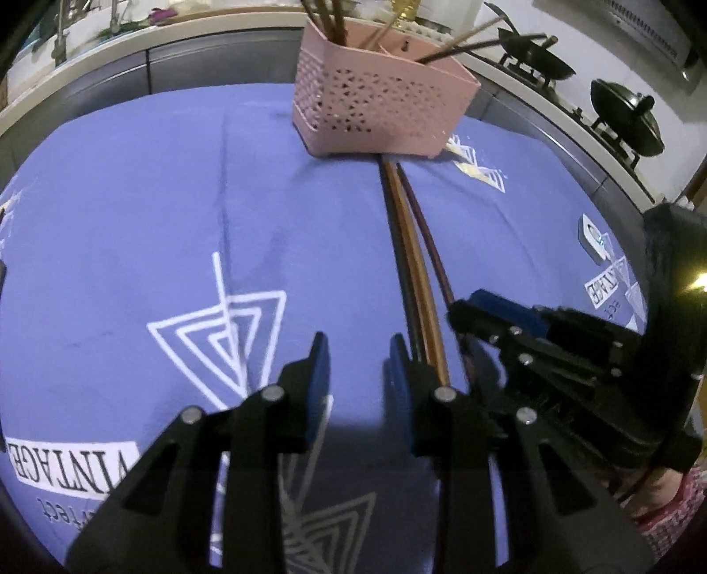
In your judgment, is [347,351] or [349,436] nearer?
[349,436]

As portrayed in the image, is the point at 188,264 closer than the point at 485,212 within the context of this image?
Yes

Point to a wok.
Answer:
(535,58)

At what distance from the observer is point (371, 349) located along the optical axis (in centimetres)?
14.7

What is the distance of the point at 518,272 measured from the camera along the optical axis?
0.708 ft

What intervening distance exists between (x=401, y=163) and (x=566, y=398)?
238mm

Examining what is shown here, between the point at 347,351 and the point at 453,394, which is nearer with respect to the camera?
the point at 453,394

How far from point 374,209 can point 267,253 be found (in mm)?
89

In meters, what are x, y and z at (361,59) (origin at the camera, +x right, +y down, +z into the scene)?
(0.002, -0.156, 0.148)

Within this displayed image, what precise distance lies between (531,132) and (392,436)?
0.752m

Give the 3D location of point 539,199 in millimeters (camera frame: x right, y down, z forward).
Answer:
(260, -114, 317)

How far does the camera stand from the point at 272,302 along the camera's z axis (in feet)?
0.473

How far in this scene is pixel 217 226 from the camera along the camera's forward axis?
0.158 meters

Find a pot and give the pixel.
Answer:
(628, 119)

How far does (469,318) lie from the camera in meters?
0.153

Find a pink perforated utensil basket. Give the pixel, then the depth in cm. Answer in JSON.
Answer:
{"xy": [380, 111], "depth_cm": 19.8}

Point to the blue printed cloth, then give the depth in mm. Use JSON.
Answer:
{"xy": [155, 199], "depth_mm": 156}

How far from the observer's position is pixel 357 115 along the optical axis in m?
0.194

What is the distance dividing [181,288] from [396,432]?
0.465ft

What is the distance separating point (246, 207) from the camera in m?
0.172

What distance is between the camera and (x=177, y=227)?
149 mm
